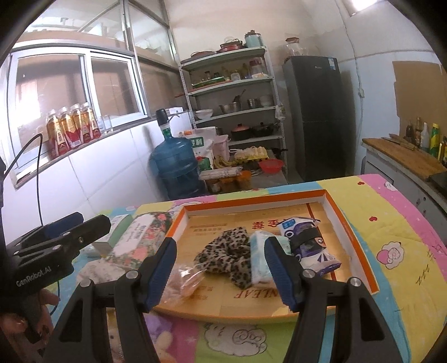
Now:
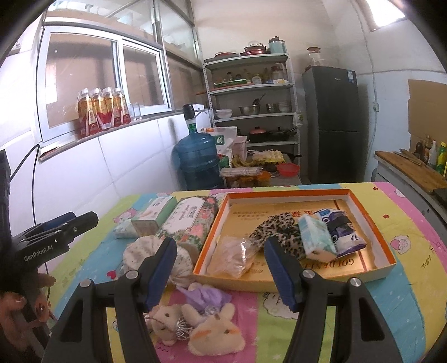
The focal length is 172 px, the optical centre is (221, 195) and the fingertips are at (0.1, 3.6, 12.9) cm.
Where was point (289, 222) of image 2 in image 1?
[240, 241]
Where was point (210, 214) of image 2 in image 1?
[159, 232]
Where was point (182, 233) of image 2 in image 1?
[125, 256]
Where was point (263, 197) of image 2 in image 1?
[224, 207]
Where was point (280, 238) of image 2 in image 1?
[224, 261]
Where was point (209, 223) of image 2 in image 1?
[157, 243]
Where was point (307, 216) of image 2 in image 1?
[259, 233]
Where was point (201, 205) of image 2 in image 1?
[150, 224]
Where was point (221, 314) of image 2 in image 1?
[156, 344]
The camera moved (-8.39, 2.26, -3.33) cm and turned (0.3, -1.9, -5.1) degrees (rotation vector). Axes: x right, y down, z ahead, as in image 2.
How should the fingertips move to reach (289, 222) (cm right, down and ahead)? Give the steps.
Match in image 1: (240, 241)
Lens distortion: too large to triangulate
Depth ≈ 26.6 cm
Right of the camera ≈ 11.3 cm
Down from the camera ≈ 4.5 cm
Offset = (right, down, depth) - fingertips = (11.3, 4.5, 26.6) - (0.1, 3.6, 12.9) = (11.2, 0.9, 13.7) cm
Would the fingertips close on that exact spot? no
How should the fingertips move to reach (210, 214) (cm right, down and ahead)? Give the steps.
Match in image 1: (159, 232)
Lens distortion: too large to triangulate
Depth ≈ 31.5 cm
Right of the camera = (x - centre x) · depth / focal length = (210 - 221) · 31.5 / 172 = -2.0 cm
Down from the camera = (y - centre y) · depth / focal length = (214 - 195) · 31.5 / 172 = 3.5 cm
Offset = (right, down, depth) - fingertips = (-2.0, 3.5, 31.5) - (0.1, 3.6, 12.9) = (-2.1, -0.1, 18.6) cm
Would the fingertips close on that exact spot? no
